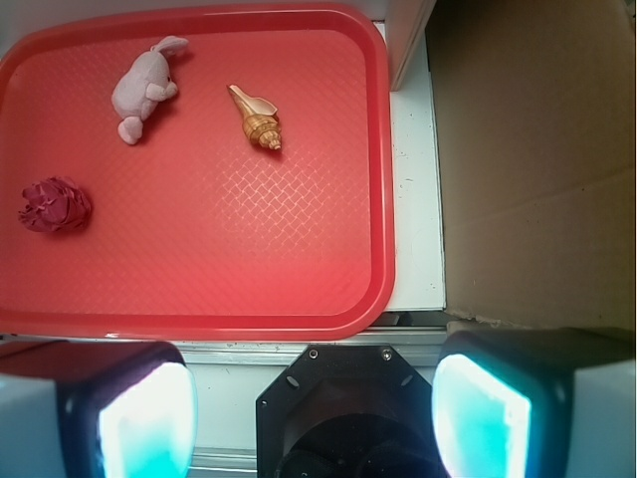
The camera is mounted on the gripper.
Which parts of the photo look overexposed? The glowing cyan-white areas on the gripper fingers at the bottom left and bottom right look overexposed.
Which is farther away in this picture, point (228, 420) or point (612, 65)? point (228, 420)
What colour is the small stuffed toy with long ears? Pale pinkish-grey
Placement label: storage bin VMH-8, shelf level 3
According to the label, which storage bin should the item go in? The item should go in storage bin VMH-8.
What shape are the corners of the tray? Rounded
